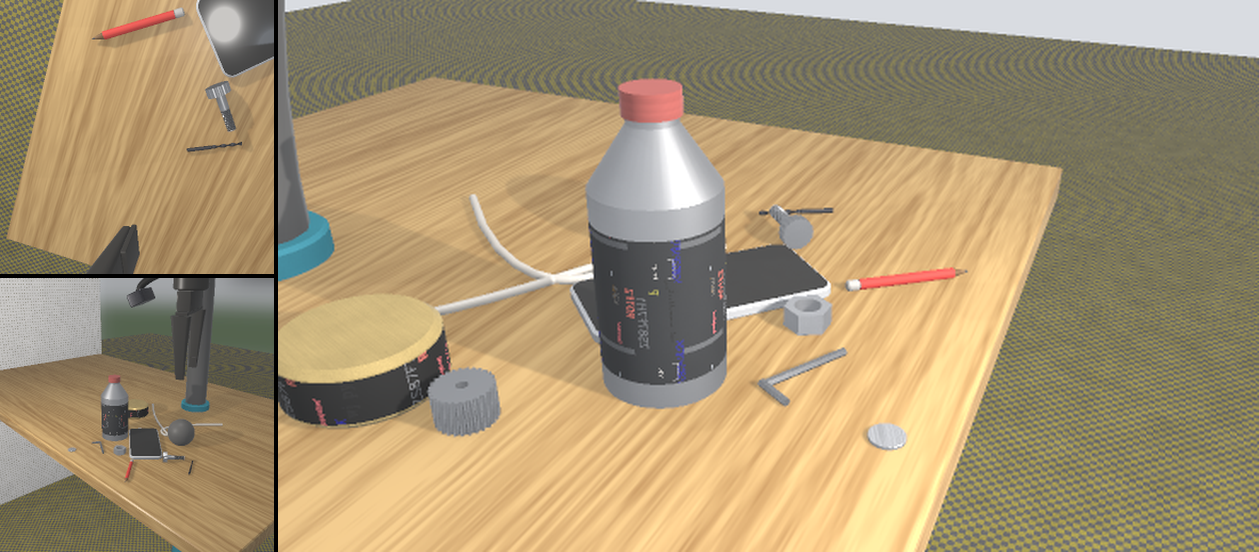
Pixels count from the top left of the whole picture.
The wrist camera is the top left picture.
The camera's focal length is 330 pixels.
How far is the bolt at (222, 101) away from the pen at (141, 24), in meters? Digits only.
Answer:
0.101
How far is the spot at pixel (144, 190) away from the spot at pixel (92, 26), in meters? Digits only.
Answer:
0.172
How far is the spot at pixel (81, 257) away from the spot at pixel (159, 22), in meters? Digits only.
Answer:
0.287
